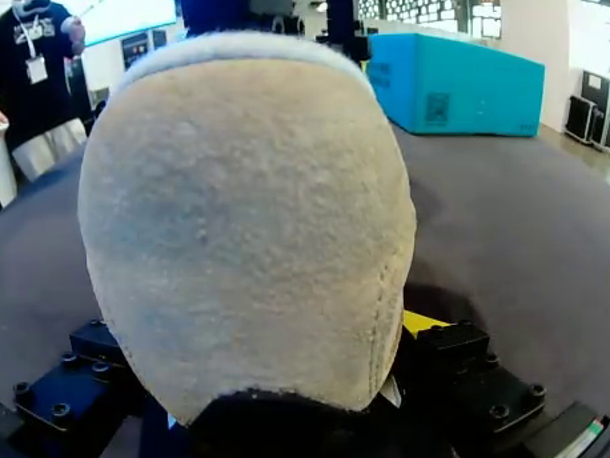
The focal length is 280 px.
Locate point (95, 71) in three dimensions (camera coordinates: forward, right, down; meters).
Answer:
(2.366, -2.615, -1.961)

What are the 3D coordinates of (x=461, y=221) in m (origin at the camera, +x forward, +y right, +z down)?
(0.193, 0.121, -0.004)

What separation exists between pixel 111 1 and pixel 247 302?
2.06 m

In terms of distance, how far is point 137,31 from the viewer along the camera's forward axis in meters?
1.20

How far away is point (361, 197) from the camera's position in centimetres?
4.7

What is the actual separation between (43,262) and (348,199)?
0.26 metres

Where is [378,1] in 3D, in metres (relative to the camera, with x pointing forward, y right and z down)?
(4.276, 1.680, -4.654)

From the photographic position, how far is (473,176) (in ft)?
0.83

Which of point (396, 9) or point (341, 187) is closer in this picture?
point (341, 187)

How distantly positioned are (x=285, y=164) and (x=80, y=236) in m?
0.25

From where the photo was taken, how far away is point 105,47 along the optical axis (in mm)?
2464

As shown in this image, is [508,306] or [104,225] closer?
[104,225]

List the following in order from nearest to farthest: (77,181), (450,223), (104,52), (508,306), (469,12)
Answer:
(508,306)
(450,223)
(77,181)
(104,52)
(469,12)

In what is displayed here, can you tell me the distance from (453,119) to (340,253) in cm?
39.6

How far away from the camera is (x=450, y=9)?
3.53 m

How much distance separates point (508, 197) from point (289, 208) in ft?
0.87

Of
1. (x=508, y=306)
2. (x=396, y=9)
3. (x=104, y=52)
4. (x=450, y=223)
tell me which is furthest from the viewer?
(x=396, y=9)

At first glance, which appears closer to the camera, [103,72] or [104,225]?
[104,225]

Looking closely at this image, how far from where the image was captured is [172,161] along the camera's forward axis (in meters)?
0.04

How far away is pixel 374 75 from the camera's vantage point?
42.6cm

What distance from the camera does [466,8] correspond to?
3327mm

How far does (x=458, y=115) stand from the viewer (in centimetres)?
33.9

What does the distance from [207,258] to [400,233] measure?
3.7cm
